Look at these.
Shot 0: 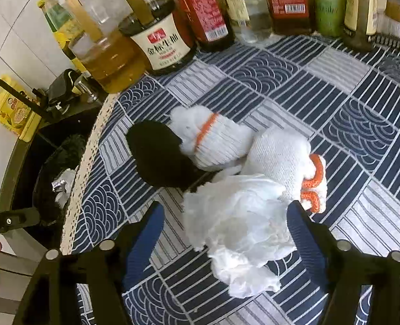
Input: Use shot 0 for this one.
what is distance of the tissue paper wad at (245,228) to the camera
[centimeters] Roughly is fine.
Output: 12 cm
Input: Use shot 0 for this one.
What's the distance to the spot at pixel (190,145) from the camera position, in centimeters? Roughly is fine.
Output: 20 cm
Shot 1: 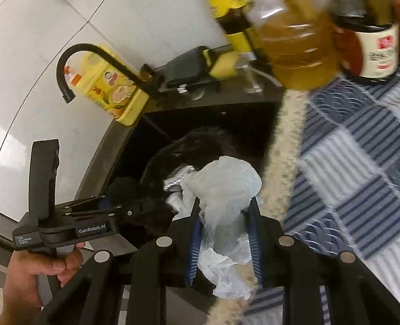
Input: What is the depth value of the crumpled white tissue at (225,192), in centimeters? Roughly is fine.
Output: 12 cm
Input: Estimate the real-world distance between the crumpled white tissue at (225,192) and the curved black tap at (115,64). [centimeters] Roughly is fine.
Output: 44 cm
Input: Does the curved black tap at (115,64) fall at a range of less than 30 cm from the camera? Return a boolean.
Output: False
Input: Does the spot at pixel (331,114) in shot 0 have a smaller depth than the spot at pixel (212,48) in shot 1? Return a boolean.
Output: True
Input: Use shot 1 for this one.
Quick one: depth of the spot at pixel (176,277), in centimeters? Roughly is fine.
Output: 6 cm
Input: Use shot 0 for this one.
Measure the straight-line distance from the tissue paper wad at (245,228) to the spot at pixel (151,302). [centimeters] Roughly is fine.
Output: 15 cm
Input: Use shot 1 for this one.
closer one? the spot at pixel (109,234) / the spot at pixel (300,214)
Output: The spot at pixel (109,234)
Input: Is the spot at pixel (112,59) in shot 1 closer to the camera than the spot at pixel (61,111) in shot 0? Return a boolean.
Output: True
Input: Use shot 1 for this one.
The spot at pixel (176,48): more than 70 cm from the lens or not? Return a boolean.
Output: False
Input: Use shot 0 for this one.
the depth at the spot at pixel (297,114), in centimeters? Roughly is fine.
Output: 20 cm
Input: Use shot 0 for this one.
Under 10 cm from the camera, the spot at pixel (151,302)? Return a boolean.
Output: False
